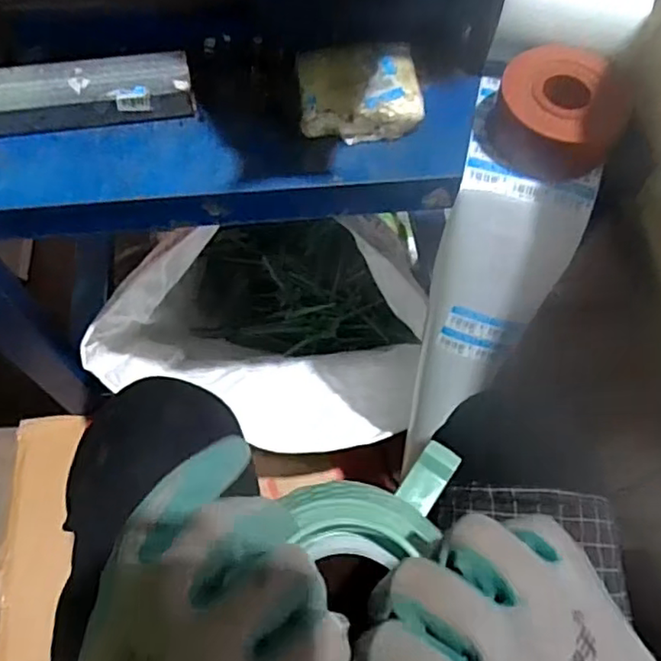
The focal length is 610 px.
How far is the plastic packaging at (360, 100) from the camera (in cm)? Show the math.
Edges: (299, 94), (422, 94)
Real span ≈ 10.2 cm
Span in the image = 422 − 299 = 123 px
Depth = focal length × real span / span in the image = 610 × 10.2 / 123 = 50.6 cm
